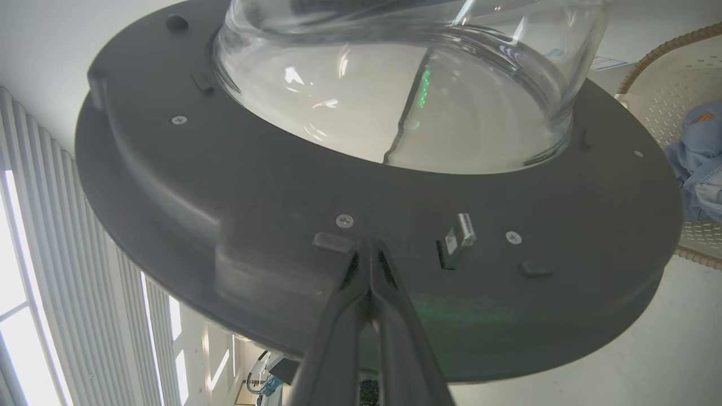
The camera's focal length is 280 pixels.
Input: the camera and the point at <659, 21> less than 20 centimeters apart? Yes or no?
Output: no
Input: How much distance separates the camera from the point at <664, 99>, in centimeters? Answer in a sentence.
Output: The camera is separated from the point at <664, 99> by 33.3 centimeters.
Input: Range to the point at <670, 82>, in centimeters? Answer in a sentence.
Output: The range from the camera to the point at <670, 82> is 32.3 centimeters.
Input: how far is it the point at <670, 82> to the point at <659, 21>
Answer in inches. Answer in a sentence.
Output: distance from the point at <670, 82> to the point at <659, 21> is roughly 3.0 inches
